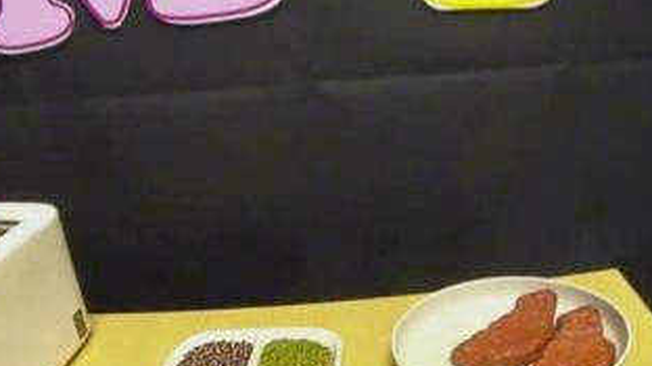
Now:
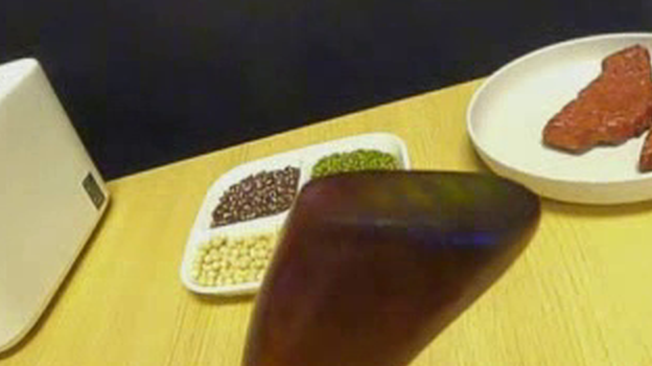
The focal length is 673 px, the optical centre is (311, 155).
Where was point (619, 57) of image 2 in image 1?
[531, 298]
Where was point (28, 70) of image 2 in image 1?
[48, 216]
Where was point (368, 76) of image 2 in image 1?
[326, 273]
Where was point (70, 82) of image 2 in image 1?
[77, 227]
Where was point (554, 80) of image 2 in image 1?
[473, 310]
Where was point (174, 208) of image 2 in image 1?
[144, 352]
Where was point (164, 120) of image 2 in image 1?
[147, 268]
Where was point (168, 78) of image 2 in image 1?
[158, 238]
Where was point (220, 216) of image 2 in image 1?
out of view
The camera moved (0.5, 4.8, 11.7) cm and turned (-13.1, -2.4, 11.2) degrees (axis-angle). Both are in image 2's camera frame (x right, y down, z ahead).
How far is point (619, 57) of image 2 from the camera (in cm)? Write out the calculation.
Same point in image 1: (531, 298)
Lens distortion: too large to triangulate
Estimated depth ≈ 45.0 cm
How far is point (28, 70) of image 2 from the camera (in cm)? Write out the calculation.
Same point in image 1: (48, 216)
Lens distortion: too large to triangulate
Estimated depth ≈ 49.5 cm
